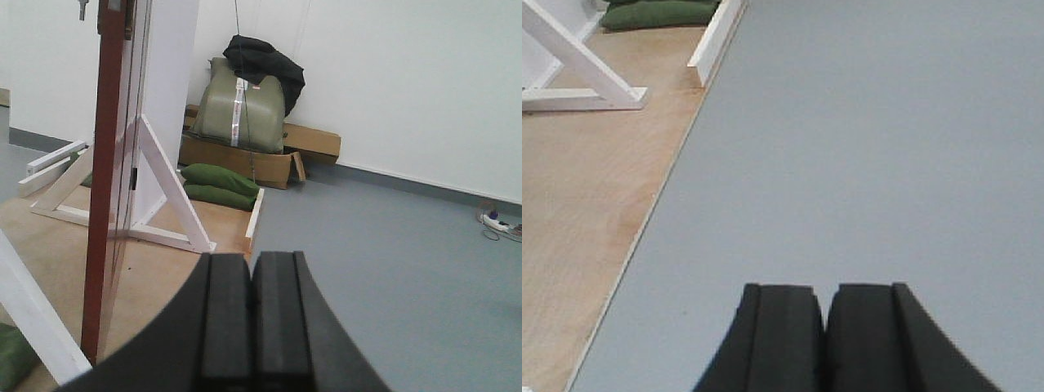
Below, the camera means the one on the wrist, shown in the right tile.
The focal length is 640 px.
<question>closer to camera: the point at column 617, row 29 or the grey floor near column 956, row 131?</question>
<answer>The grey floor near column 956, row 131.</answer>
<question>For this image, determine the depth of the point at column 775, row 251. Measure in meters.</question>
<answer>1.43m.</answer>
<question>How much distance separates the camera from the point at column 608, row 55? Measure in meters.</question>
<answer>2.28m.</answer>
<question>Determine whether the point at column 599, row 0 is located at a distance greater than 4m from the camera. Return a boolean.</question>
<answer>False</answer>
